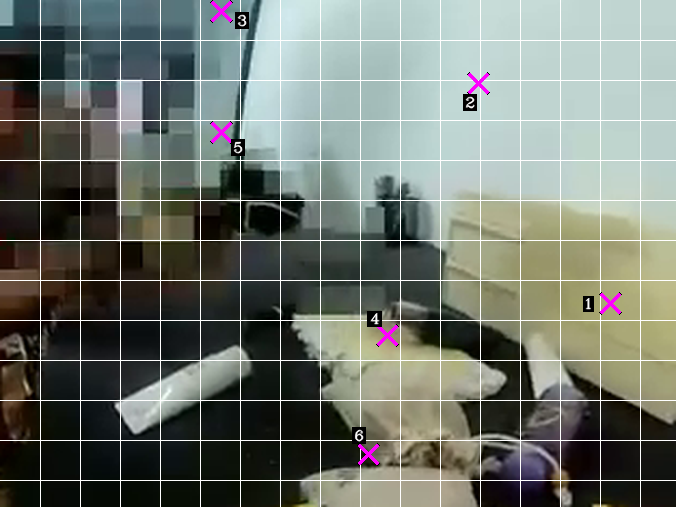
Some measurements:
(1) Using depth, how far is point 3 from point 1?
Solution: The real-world distance between point 3 and point 1 is approximately 277.2 cm.
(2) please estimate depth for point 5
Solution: From where the picture was taken, point 5 is about 265.7 cm away.
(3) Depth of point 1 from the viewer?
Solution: The camera sees point 1 at a depth of 41.9 cm.
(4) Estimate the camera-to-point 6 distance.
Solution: In this image, the depth of point 6 is roughly 27.9 cm.
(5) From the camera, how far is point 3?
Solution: Point 3 is at a depth of 247.3 cm.
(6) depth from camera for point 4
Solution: The camera is separated from point 4 by 42.6 cm.
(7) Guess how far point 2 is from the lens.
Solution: Point 2 has a depth from the camera of 83.0 cm.
